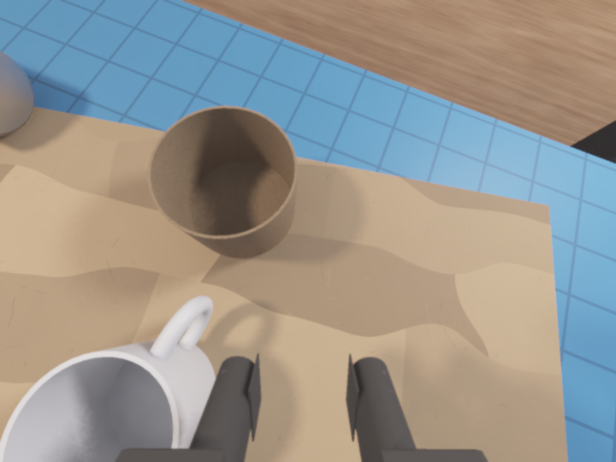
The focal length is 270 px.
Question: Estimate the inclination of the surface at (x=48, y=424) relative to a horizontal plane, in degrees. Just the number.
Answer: 89

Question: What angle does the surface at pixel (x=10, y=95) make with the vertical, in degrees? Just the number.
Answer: 0

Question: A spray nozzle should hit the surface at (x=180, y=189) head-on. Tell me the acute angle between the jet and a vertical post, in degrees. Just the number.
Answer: 89

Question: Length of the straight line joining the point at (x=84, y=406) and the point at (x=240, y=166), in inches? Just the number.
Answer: 7

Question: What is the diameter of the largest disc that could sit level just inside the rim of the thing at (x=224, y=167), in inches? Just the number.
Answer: 3

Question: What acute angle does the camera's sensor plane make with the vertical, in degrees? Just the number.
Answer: 74

